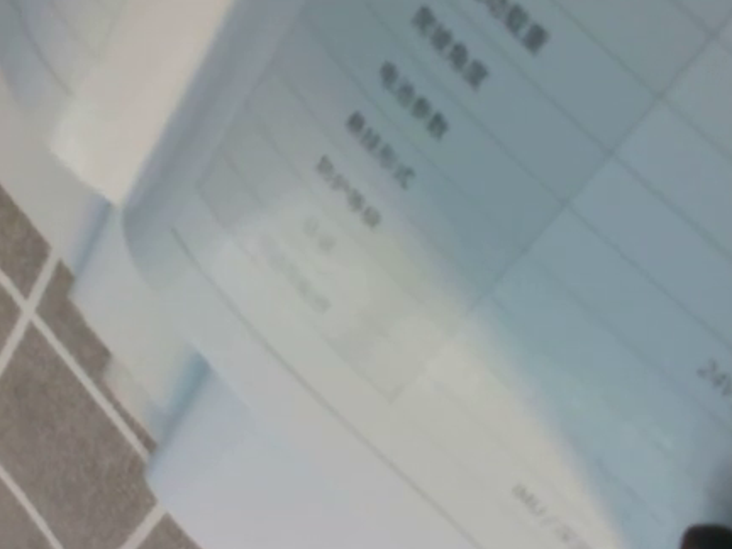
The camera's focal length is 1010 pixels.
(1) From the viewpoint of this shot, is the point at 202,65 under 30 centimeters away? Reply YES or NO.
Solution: YES
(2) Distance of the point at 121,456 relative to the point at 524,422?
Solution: 10.2 centimeters
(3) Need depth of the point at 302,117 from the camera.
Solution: 13.0 centimeters
